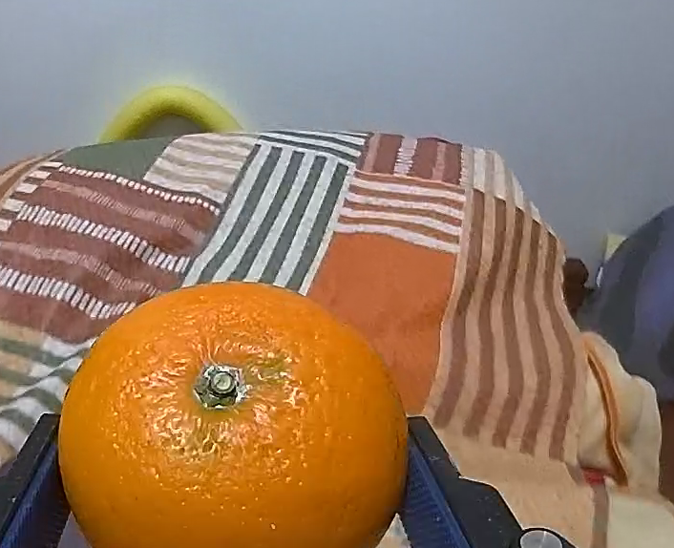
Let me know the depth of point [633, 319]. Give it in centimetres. Approximately 122.3 cm
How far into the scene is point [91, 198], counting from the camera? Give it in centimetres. Approximately 50.4 cm
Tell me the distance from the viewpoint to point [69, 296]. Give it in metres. Approximately 0.434 m
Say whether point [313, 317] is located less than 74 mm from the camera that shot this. Nope
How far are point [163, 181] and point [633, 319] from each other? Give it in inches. Approximately 43.3 in
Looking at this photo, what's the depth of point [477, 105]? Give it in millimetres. Approximately 1258 mm
